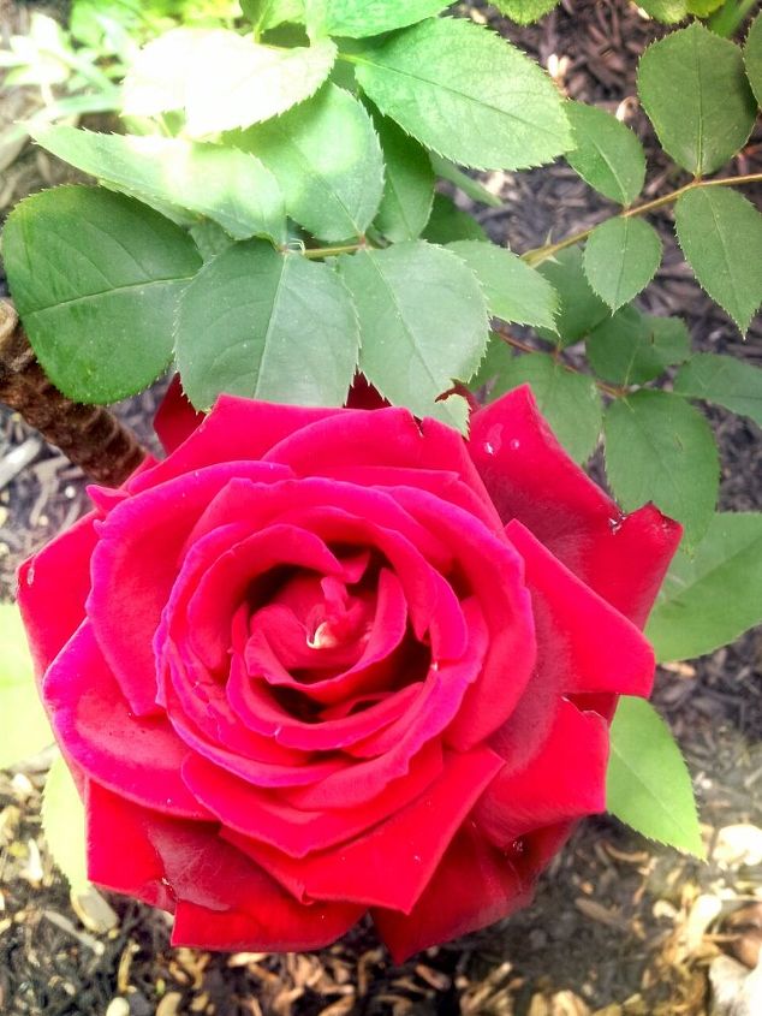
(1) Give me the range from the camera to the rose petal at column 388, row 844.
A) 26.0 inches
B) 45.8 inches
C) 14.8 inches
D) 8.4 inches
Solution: D)
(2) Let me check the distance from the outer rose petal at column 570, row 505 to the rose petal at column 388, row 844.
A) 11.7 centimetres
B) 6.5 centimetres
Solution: B)
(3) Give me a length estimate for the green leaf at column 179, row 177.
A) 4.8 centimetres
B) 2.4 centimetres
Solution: A)
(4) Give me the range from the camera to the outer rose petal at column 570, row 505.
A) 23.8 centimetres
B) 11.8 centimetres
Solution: A)
